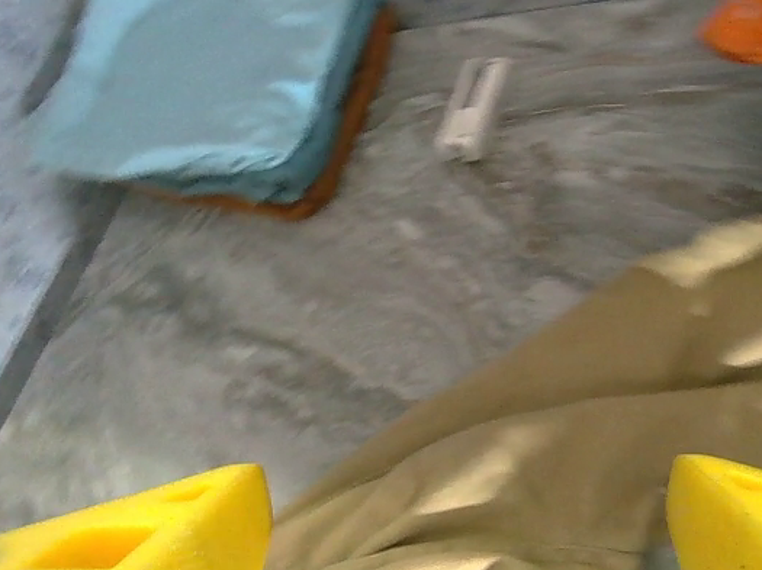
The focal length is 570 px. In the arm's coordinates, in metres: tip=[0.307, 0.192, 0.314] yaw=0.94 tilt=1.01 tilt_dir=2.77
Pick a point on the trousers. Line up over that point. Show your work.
Trousers: pixel (693, 360)
Spot straight below the gripper: (657, 559)
Gap right in the image ≈ 0.041 m
Gap up in the image ≈ 0.110 m
Image right, in the arm's axes = (cos(yaw), sin(yaw)) = (cos(0.94), sin(0.94)) = (0.590, 0.808)
Image up, in the arm's axes = (-sin(yaw), cos(yaw)) = (-0.808, 0.590)
Move = gap right × image right + gap up × image up = 0.041 × (0.590, 0.808) + 0.110 × (-0.808, 0.590) = (-0.065, 0.098) m
New position = tip + move = (0.307, 0.192) + (-0.065, 0.098) = (0.242, 0.290) m
Distance to move = √((-0.065)² + 0.098²) = 0.118 m
Lined up before moving (within 0.02 m)? 0.118 ≥ 0.02, so no
